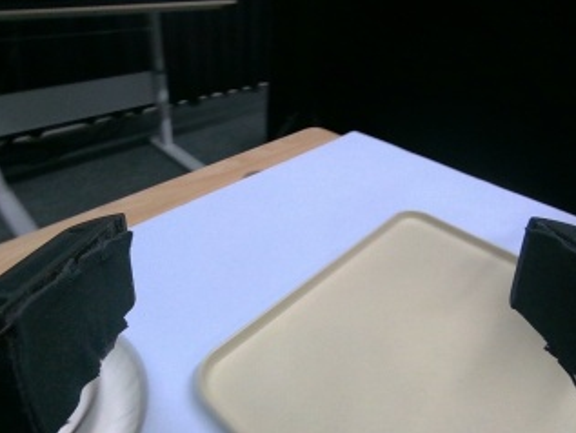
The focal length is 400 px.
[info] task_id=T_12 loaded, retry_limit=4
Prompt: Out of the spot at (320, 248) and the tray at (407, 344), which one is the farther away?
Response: the spot at (320, 248)

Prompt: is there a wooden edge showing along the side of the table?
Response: yes, there is

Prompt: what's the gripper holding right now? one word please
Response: nothing

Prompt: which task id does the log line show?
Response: the task id in the log is T_12.

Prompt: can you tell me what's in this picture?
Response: a beige tray and part of a white round dish sit on a white-covered wooden table, with dark gripper fingers at both sides and a dark room behind.

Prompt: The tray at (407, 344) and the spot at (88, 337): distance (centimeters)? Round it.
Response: 35cm

